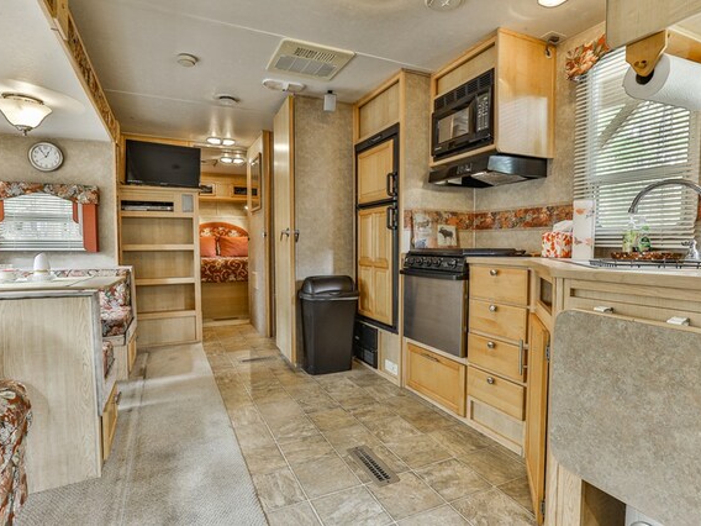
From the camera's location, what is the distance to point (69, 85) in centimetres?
246

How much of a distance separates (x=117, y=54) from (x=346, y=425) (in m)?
3.03

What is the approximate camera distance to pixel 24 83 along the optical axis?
7.98ft

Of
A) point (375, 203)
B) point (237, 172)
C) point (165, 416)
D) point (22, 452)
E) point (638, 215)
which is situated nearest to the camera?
point (22, 452)

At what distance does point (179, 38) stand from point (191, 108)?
1417 millimetres

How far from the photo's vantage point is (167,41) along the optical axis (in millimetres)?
2524

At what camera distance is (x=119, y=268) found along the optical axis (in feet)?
11.7

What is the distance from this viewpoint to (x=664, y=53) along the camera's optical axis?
1.33 metres

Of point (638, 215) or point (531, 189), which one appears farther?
point (531, 189)

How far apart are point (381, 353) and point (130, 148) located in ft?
11.8

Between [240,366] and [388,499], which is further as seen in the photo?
[240,366]

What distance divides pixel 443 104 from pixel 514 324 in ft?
5.74

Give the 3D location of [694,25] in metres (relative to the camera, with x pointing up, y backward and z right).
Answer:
(0.74, -1.22, 1.07)

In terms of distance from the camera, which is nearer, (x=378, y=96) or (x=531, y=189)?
(x=531, y=189)

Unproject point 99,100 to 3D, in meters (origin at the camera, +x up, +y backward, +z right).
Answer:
(1.29, -2.95, -2.00)

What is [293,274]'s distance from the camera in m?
3.50

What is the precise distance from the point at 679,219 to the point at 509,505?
1.62 m

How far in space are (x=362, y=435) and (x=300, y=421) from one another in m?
0.44

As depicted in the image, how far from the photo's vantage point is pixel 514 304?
2089 millimetres

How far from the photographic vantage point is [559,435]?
114 centimetres

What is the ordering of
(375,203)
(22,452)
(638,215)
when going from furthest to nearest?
1. (375,203)
2. (638,215)
3. (22,452)

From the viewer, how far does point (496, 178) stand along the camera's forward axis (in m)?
2.76

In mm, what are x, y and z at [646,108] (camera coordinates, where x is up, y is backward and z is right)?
(838, -2103, 1597)
